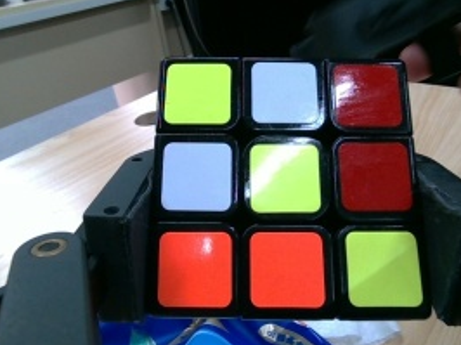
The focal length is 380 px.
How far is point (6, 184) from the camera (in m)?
0.406
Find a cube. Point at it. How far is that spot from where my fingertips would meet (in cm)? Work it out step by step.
Where the fingertips would meet: pixel (270, 176), depth ≈ 11.2 cm
Cube: pixel (286, 188), depth ≈ 8.5 cm
Forward = object depth − fingertip depth = 8.5 − 11.2 = -2.7 cm
Right of the fingertips ≈ 0.1 cm
Down from the fingertips ≈ 0.2 cm
Total distance = √(forward² + right² + down²) = √((-2.7)² + 0.1² + 0.2²) = 2.7 cm
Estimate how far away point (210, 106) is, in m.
0.088
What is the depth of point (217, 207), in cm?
8.4
